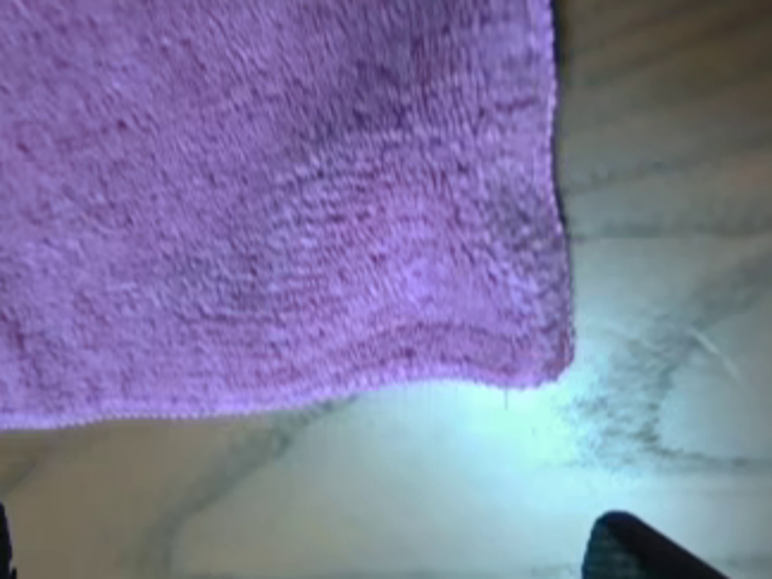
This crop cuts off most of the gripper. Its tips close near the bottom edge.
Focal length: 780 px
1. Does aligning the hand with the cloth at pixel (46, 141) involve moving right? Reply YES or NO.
NO
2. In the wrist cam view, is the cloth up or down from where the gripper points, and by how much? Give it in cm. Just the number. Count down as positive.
-2.7
